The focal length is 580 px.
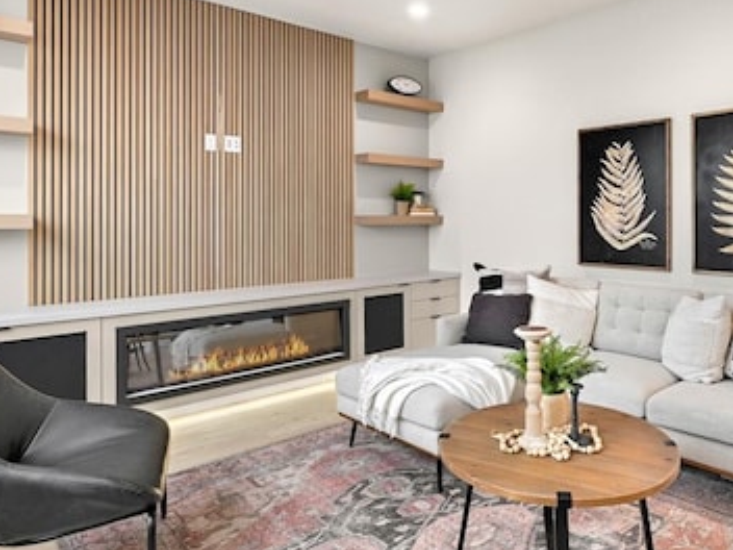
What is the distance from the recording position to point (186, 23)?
4.23m

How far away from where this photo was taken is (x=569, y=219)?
4.25 m

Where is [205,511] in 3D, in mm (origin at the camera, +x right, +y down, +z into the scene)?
(-668, 1018, 2829)

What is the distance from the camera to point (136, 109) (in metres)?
4.11

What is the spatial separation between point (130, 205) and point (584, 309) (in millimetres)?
3020

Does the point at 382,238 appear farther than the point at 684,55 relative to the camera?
Yes

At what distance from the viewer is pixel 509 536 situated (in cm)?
234

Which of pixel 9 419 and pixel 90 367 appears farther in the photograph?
pixel 90 367

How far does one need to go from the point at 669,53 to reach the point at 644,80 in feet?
0.78

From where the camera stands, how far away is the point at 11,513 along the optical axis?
2.05 meters

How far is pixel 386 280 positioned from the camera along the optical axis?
4.85 meters

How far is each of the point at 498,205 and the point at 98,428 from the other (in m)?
3.33

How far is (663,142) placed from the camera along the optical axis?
352 centimetres

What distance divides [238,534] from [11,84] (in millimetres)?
2853

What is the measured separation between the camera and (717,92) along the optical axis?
3.23 metres

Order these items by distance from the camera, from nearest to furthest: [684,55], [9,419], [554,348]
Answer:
[554,348] < [9,419] < [684,55]

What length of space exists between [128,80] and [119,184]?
69cm

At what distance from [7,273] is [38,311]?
0.33 meters

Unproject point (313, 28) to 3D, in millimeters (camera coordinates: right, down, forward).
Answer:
(-406, -2020, 4747)

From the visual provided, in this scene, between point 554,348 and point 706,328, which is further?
point 706,328

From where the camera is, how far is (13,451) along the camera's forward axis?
257 centimetres

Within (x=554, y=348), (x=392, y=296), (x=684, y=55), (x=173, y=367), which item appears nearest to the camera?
(x=554, y=348)

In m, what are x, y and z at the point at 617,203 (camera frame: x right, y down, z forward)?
(1.78, -0.51, 3.86)
